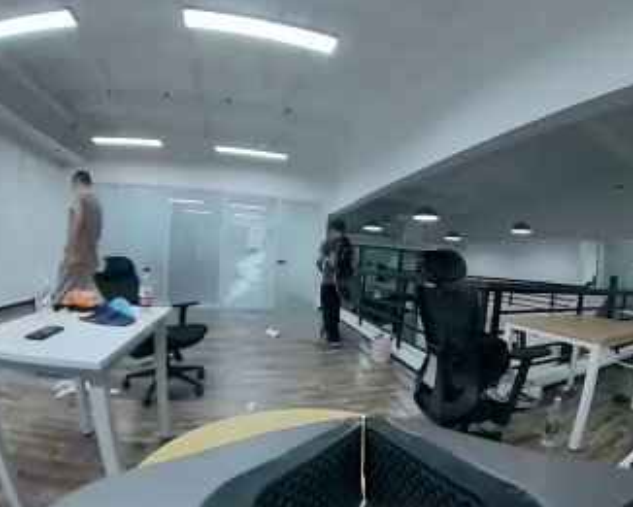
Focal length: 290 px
Could you estimate how far point (257, 175) is from the camera?
[1] 24.13 meters [2] 12.32 meters [3] 47.27 meters [4] 6.29 meters

[4]

What distance is point (377, 185) from the camera at?
[1] 1.89 meters [2] 0.40 meters [3] 0.87 meters [4] 4.10 meters

[4]

Give me the depth of point (562, 111).
[1] 0.79 meters [2] 2.57 meters [3] 1.42 meters [4] 0.43 meters

[3]

Camera-to-point (418, 177) range?
[1] 1.37 meters [2] 2.11 meters [3] 5.05 meters [4] 3.27 meters

[4]

Which is the closer of the two, point (232, 354) or point (167, 311)?
[1] point (167, 311) [2] point (232, 354)

[1]

Where along the depth axis is point (125, 265), counting from the camera?
[1] 2.32 meters [2] 4.83 meters

[1]

